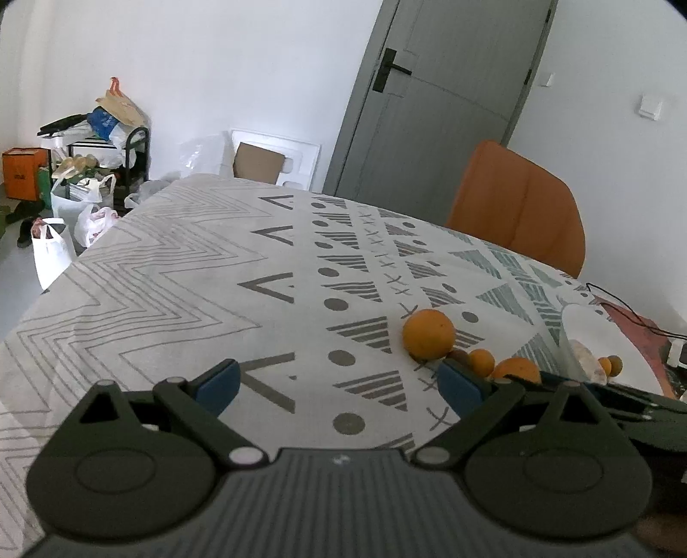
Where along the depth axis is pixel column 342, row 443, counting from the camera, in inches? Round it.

about 6 inches

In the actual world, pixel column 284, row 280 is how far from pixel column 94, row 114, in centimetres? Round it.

about 162 centimetres

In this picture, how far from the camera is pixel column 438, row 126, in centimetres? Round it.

about 140 centimetres

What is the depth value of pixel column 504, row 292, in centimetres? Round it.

about 34 centimetres

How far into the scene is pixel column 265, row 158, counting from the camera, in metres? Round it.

about 1.42 metres

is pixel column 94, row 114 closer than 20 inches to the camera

no

